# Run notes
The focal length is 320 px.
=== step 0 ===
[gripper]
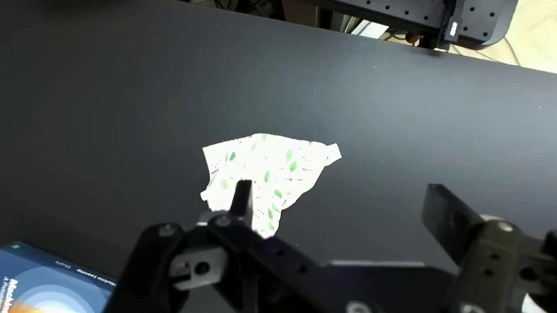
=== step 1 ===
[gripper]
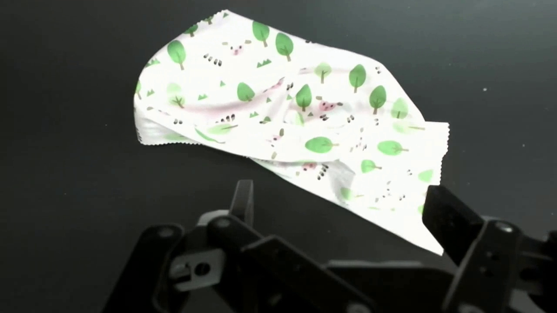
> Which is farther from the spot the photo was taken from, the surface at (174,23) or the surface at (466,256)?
surface at (174,23)
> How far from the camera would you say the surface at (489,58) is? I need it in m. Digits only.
0.255
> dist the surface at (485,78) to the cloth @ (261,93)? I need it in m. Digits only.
0.182
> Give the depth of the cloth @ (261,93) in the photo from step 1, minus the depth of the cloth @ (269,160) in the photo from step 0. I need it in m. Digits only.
-0.272
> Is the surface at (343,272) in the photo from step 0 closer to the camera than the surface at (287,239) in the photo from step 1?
yes
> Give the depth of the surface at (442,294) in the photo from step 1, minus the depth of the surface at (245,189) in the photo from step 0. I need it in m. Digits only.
-0.059
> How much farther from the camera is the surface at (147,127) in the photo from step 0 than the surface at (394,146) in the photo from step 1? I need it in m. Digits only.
0.291
